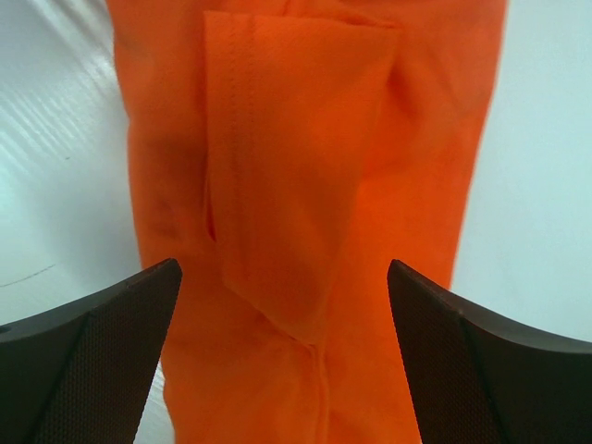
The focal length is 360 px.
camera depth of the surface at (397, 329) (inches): 5.2
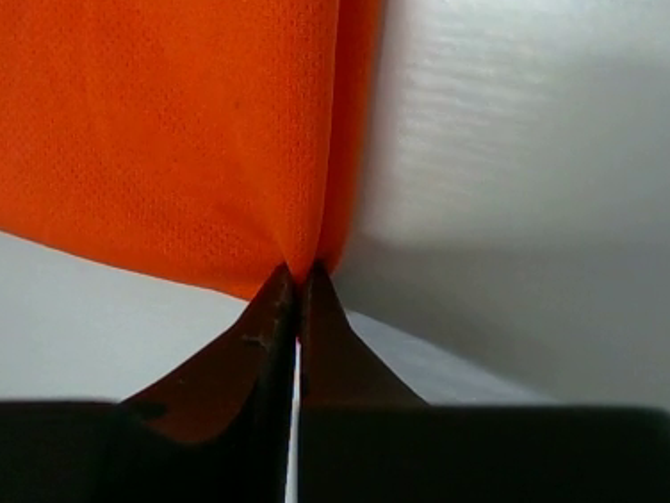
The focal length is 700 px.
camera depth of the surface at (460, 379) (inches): 5.7
